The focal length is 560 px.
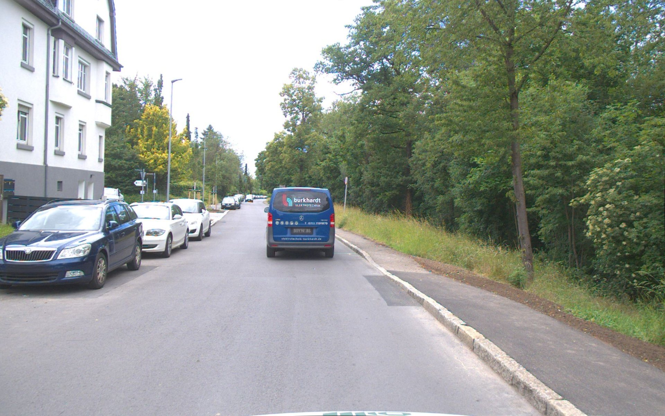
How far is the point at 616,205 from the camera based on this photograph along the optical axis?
58.4ft

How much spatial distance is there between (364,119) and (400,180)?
5569 mm

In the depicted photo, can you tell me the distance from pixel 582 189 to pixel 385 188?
90.7 ft

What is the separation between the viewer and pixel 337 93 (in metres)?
49.2

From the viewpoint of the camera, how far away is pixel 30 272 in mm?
9013

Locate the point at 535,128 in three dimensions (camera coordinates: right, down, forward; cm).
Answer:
(755, -277, 2134)

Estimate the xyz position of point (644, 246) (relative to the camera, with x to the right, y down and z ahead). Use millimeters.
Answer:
(9416, 1226, 17167)

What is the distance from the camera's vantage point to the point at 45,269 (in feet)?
29.4

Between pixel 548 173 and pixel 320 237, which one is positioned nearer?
pixel 320 237

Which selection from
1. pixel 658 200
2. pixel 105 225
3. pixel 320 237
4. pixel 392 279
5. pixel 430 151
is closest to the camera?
pixel 105 225

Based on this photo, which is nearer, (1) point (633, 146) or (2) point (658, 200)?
(2) point (658, 200)

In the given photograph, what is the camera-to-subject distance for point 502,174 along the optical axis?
85.2ft

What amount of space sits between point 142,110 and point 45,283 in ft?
160

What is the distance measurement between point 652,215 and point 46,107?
25438 mm

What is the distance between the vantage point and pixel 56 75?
27.3 m

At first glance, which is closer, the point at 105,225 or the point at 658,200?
the point at 105,225

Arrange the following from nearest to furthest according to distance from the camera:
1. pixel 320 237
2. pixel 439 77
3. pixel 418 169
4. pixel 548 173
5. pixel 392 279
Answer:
pixel 392 279, pixel 320 237, pixel 439 77, pixel 548 173, pixel 418 169

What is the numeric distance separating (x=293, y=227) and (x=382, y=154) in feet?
118

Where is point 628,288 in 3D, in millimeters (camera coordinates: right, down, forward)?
(9619, 2653, 18547)

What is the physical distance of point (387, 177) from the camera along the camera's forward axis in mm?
47705

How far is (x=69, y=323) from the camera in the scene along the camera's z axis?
22.7 ft

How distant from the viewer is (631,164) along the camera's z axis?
15.8 m

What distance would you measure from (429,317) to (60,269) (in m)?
5.86
